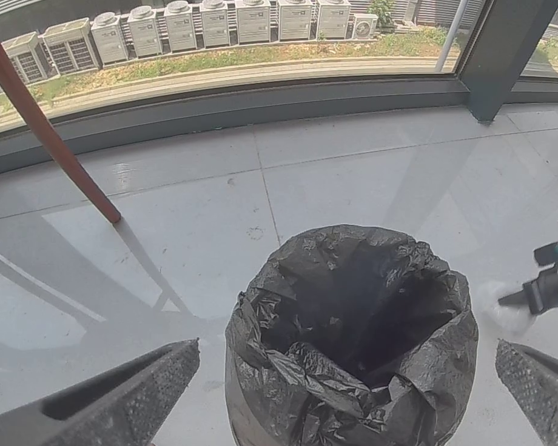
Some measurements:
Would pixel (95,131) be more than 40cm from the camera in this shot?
Yes
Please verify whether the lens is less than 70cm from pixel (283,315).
Yes
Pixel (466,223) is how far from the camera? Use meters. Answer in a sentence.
From the lens, pixel (466,223) is about 0.603m away.
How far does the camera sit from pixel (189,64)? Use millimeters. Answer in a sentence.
Relative to the camera, pixel (189,64) sits at a depth of 638mm.
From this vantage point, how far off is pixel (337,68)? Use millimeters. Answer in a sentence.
In camera coordinates, pixel (337,68) has a depth of 706mm.
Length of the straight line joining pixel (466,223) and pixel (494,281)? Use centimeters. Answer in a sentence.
The distance from pixel (466,223) to pixel (494,281) is 14.0cm.
